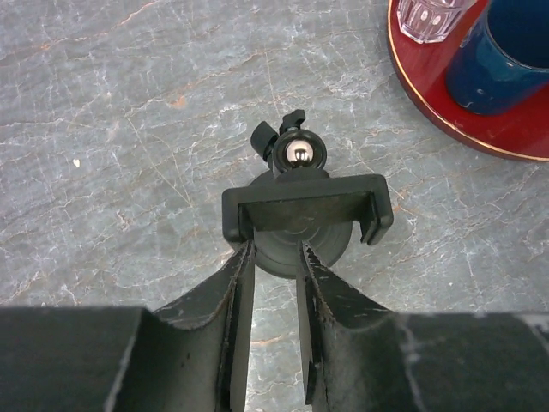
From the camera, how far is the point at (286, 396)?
0.297 m
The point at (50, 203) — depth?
0.346 m
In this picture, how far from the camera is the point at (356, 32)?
0.384 m
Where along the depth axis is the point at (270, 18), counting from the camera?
0.392 m
